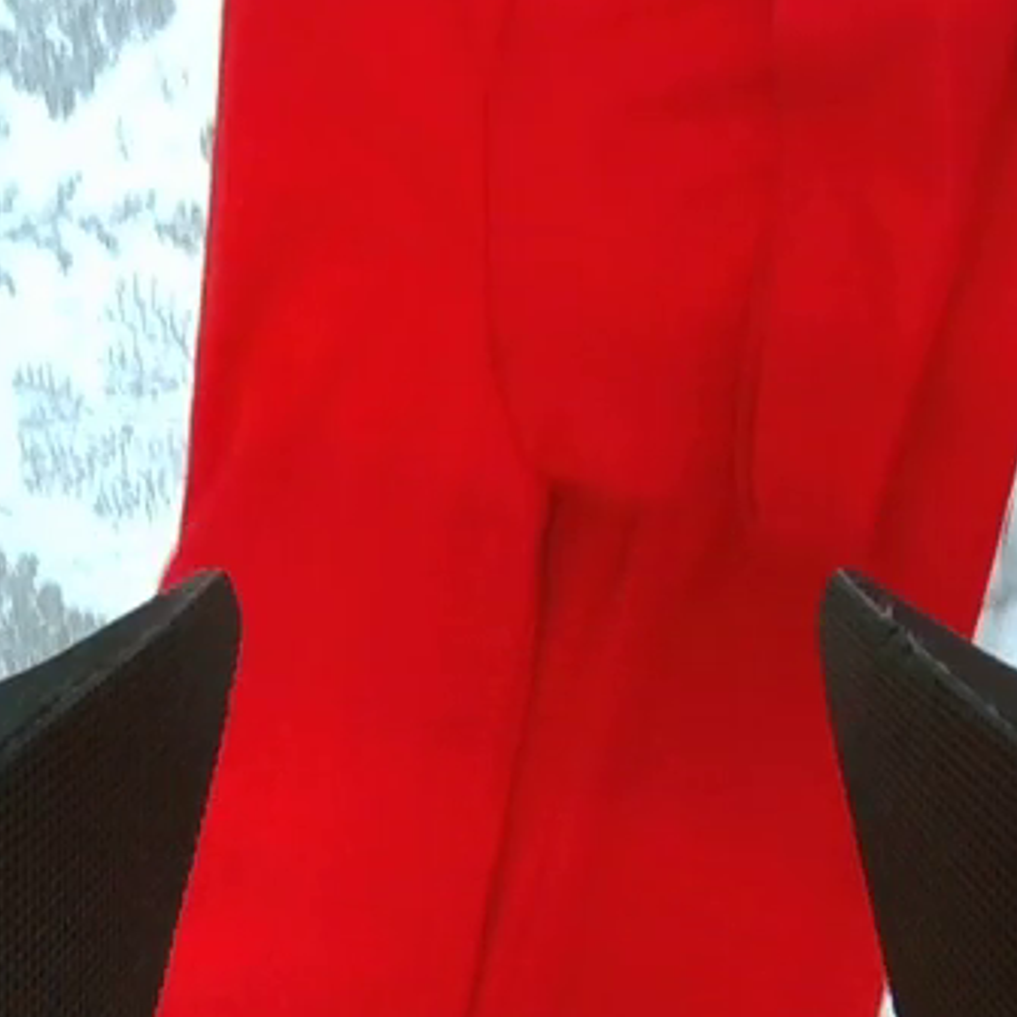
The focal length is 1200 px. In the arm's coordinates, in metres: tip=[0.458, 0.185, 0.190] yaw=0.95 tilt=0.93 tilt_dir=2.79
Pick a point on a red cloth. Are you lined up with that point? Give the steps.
Red cloth: at (666, 74)
Going straight down, the gripper lands at: (752, 524)
Error right in the image ≈ -0.022 m
Error up in the image ≈ 0.121 m
Image right, in the arm's axes = (cos(yaw), sin(yaw)) = (cos(0.95), sin(0.95)) = (0.582, 0.813)
Image up, in the arm's axes = (-sin(yaw), cos(yaw)) = (-0.813, 0.582)
Move = error right × image right + error up × image up = -0.022 × (0.582, 0.813) + 0.121 × (-0.813, 0.582) = (-0.111, 0.053) m
New position = tip + move = (0.458, 0.185) + (-0.111, 0.053) = (0.347, 0.238) m
Length of the move = √((-0.111)² + 0.053²) = 0.123 m
Lined up (within 0.02 m)? 0.123 ≥ 0.02, so no
